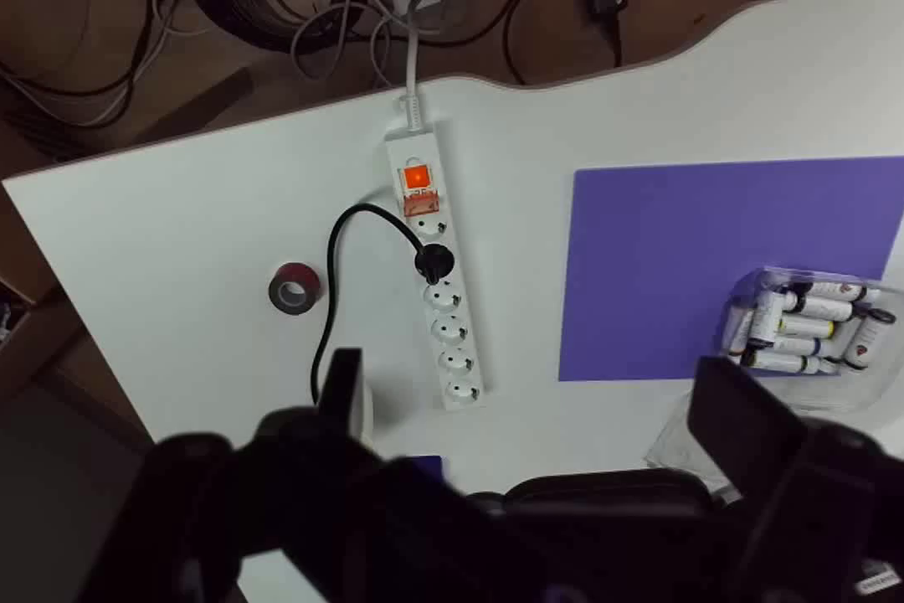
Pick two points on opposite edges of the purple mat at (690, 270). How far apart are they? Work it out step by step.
Actual size ≈ 33.0 cm
Edges: (566, 276), (886, 263)
Size in the image = sqrt((886 - 566)^2 + (276 - 263)^2) = 320 px
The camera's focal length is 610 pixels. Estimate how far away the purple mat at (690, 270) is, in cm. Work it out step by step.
Depth = focal length * actual size / size in the image = 610 * 33.0 / 320 = 62.9 cm
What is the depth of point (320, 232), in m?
0.647
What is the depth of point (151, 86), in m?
1.313
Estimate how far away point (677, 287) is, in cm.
66.3
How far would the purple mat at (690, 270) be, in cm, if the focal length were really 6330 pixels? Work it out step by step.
Depth = focal length * actual size / size in the image = 6330 * 33.0 / 320 = 652.8 cm
